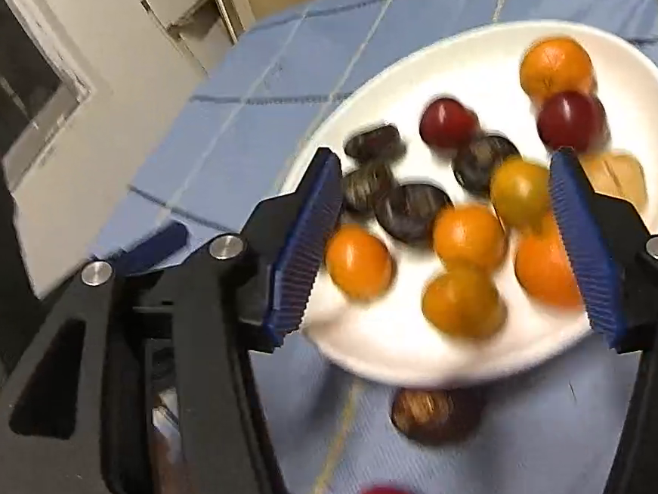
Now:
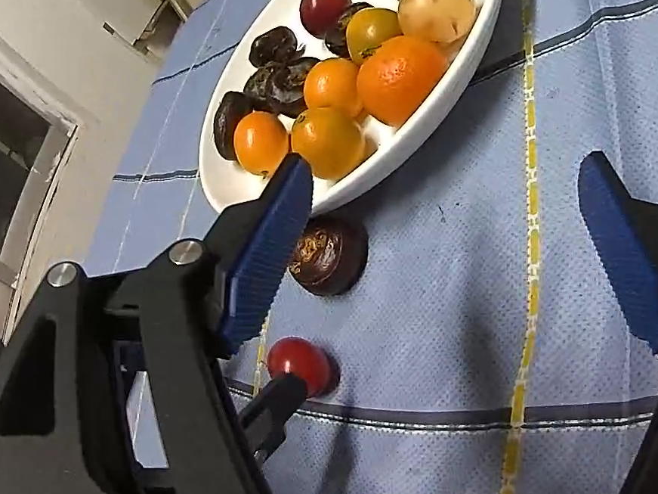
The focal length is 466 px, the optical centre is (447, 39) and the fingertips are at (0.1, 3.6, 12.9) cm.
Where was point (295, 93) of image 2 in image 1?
[413, 224]
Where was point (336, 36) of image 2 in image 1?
[469, 167]
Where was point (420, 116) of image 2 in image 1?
[587, 320]
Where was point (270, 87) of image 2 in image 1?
[379, 202]
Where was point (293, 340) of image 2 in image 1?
[390, 489]
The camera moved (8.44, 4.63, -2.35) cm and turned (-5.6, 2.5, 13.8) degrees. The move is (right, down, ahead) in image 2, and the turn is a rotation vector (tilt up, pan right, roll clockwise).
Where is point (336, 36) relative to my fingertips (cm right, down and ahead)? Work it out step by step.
Match in image 1: (469, 167)
Lens distortion: small
Corrected for the turn = (469, 167) rotated by (5.6, -2.5, -13.8) degrees = (472, 113)
Parallax in x = 472 − 336 = 136 px
Pixels from centre = 472 − 447 = 25 px
Depth = (focal length × move right − pixels from centre × move ahead) / parallax = (466 × 8.44 − 25 × (-2.35)) / 136 = (3933.04 − (-58.75)) / 136 = 3991.79 / 136 = 29.4 cm
Right of the camera = (x − centre x) × depth / focal length = (336 − 447) × 29.4 / 466 = -7.0 cm
Down from the camera = (y − centre y) × depth / focal length = (36 − 39) × 29.4 / 466 = -0.2 cm
From the fingertips = (right, down, depth) − fingertips = (-7.0, -0.2, 29.4) − (0.1, 3.6, 12.9) = (-7.1, -3.8, 16.5) cm
Between the fingers? no
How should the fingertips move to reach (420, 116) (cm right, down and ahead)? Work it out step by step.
Match in image 1: (587, 320)
Lens distortion: too large to triangulate
Depth by eye ≈ 18.7 cm
Right of the camera = (x − centre x) × depth / focal length = (420 − 447) × 18.7 / 466 = -1.1 cm
Down from the camera = (y − centre y) × depth / focal length = (116 − 39) × 18.7 / 466 = 3.1 cm
From the fingertips = (right, down, depth) − fingertips = (-1.1, 3.1, 18.7) − (0.1, 3.6, 12.9) = (-1.2, -0.5, 5.8) cm
Between the fingers? no
